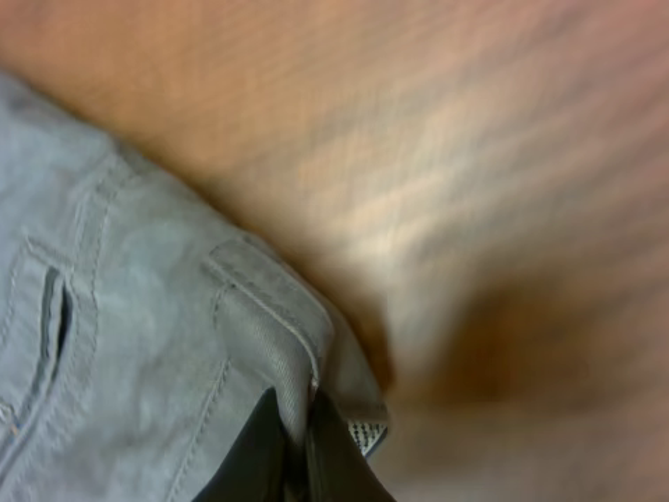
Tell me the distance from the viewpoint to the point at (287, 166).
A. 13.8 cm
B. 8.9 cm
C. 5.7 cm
A
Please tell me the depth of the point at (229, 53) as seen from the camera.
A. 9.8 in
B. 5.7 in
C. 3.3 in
B
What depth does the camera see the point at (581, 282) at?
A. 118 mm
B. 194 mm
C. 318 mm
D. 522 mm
A
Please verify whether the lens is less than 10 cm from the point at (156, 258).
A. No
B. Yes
A
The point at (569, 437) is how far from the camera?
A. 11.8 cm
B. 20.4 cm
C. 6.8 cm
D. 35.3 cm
A
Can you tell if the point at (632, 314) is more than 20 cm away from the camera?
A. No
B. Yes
A
